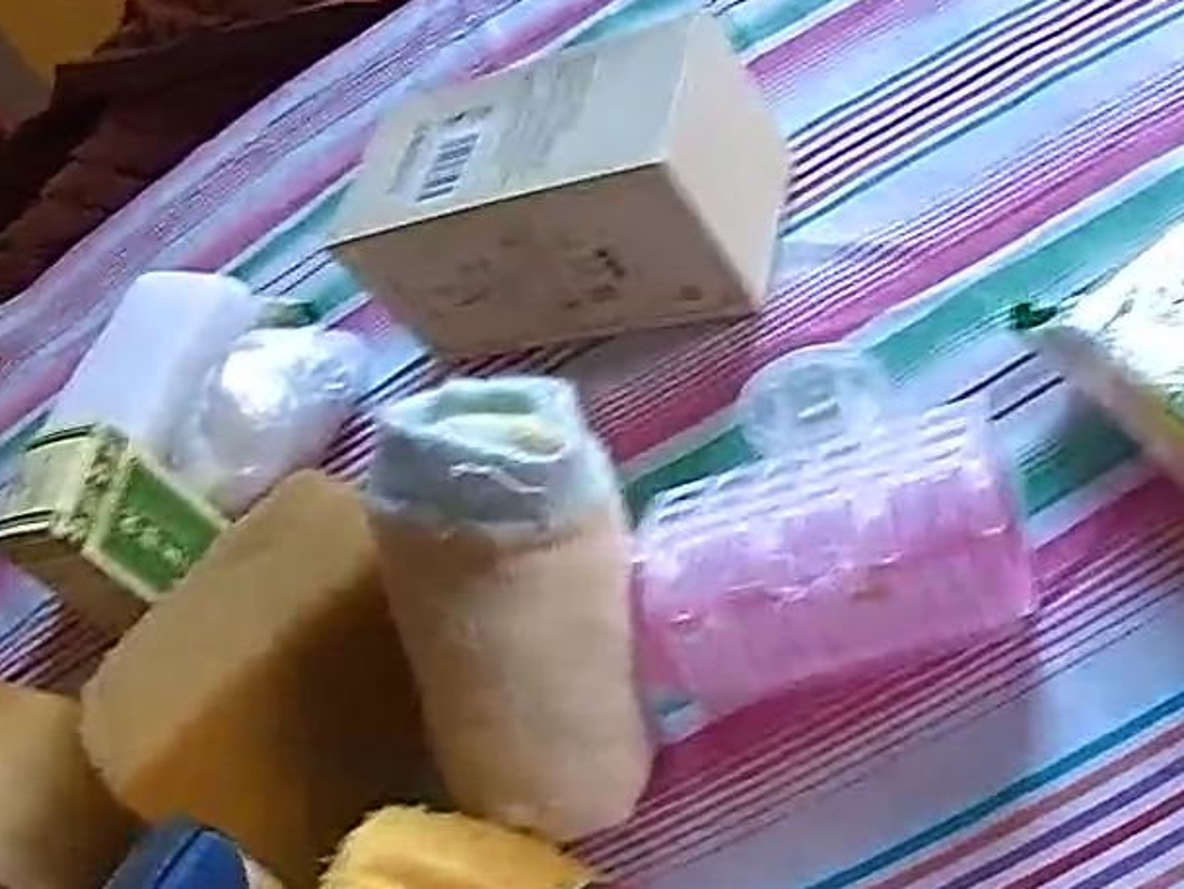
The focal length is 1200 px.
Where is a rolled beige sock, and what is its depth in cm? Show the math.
Location: (508, 615)
Endpoints: (469, 379), (571, 840)
Apparent size = sqrt((571 - 469)^2 + (840 - 379)^2) = 472 px
Real size ≈ 7.9 cm
Depth = focal length * real size / apparent size = 1200 * 7.9 / 472 = 20.1 cm
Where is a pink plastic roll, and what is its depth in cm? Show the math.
Location: (838, 557)
Endpoints: (638, 574), (1009, 461)
Apparent size = sqrt((1009 - 638)^2 + (574 - 461)^2) = 388 px
Real size ≈ 6.3 cm
Depth = focal length * real size / apparent size = 1200 * 6.3 / 388 = 19.5 cm
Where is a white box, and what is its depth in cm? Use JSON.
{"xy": [576, 216], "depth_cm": 25.2}
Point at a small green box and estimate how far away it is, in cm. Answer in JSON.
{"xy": [109, 518], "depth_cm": 24.0}
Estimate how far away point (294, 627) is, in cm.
21.2
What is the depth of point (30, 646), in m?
0.326
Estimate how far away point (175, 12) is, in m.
0.528
